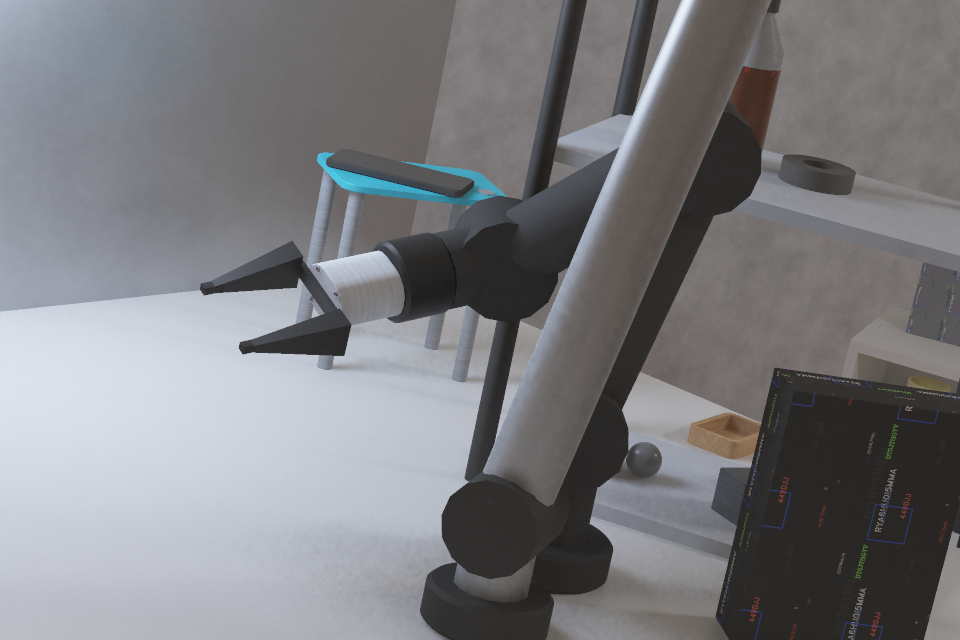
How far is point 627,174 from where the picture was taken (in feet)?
6.505

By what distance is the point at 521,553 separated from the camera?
2.057 metres

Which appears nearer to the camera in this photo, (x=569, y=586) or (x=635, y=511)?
(x=569, y=586)

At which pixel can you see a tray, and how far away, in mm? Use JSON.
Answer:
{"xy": [725, 435], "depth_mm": 2754}

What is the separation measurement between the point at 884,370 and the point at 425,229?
3.163ft

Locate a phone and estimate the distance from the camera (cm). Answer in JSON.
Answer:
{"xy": [400, 173], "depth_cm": 270.3}

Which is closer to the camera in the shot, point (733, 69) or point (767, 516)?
point (733, 69)

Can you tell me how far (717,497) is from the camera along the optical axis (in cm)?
247.4

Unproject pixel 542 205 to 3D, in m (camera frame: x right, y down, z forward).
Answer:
(0.054, -0.100, 2.260)

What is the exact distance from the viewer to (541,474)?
205.8cm

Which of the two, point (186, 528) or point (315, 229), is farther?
point (315, 229)

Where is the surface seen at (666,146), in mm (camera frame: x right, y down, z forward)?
(141, -131, 1967)

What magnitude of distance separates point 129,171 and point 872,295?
289.9cm

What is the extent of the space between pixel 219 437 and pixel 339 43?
661mm

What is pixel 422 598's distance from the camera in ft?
6.955

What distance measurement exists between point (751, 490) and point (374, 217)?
3.260 ft

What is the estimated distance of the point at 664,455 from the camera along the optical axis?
2611 millimetres

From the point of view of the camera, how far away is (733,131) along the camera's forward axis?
6.980ft

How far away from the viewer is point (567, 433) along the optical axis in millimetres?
2049
